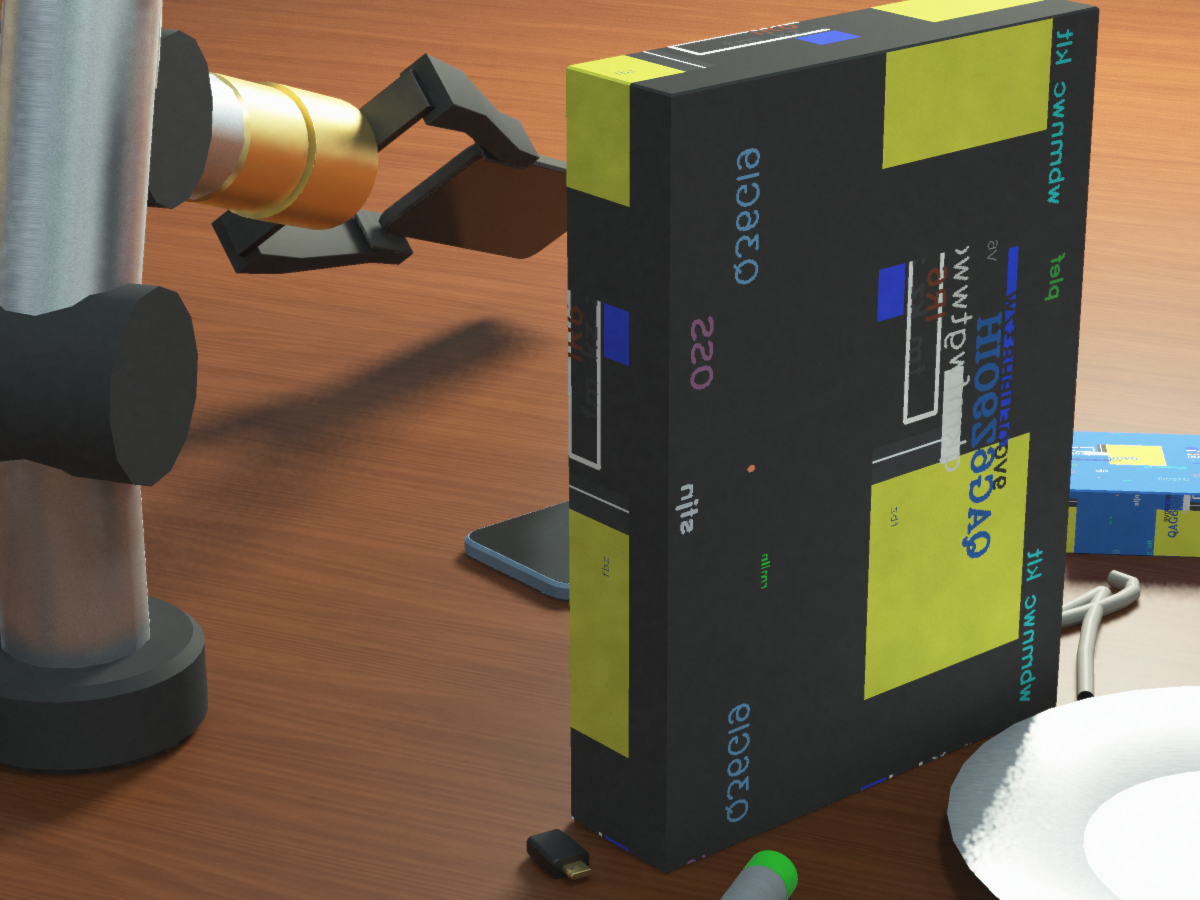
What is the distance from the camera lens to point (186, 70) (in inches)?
44.70

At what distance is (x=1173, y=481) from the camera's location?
1198mm

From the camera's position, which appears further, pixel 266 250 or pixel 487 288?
pixel 487 288

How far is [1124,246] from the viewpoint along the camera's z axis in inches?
63.97

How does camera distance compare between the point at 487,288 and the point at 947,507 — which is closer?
the point at 947,507

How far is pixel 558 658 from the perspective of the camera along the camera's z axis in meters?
1.104

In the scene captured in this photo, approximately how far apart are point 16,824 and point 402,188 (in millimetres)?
826

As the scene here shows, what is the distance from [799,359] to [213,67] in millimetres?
1217

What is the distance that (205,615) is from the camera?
1.143 m

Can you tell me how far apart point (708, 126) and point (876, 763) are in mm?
261

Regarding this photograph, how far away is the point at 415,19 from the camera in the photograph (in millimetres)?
2206

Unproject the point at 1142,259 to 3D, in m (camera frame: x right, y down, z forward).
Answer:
(0.311, -0.109, 1.601)

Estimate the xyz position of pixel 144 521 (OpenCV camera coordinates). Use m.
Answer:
(-0.202, 0.032, 1.237)

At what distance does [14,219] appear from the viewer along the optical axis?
0.976 m

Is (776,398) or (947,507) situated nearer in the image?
(776,398)

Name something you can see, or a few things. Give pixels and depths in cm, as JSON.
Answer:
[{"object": "box", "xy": [818, 406], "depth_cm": 92.8}, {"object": "phone", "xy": [485, 206], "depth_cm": 141.8}]

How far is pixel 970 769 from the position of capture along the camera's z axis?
983 mm

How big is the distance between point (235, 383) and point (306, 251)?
0.313 ft
